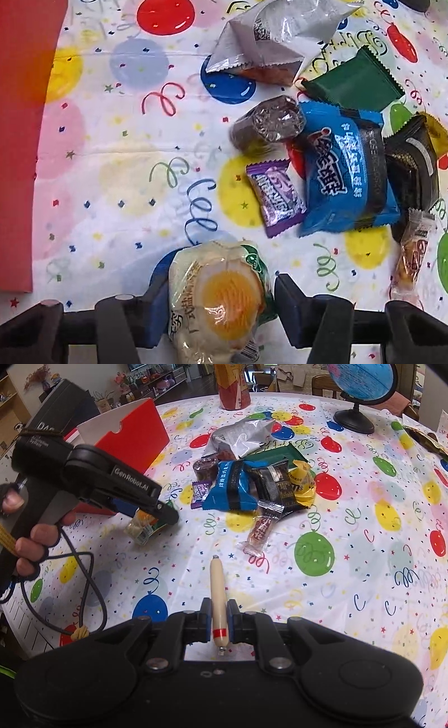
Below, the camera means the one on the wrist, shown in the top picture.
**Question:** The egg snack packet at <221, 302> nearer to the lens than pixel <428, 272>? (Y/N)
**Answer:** Y

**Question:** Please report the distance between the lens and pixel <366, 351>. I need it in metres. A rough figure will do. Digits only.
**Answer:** 0.17

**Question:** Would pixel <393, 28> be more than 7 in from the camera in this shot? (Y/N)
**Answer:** Y

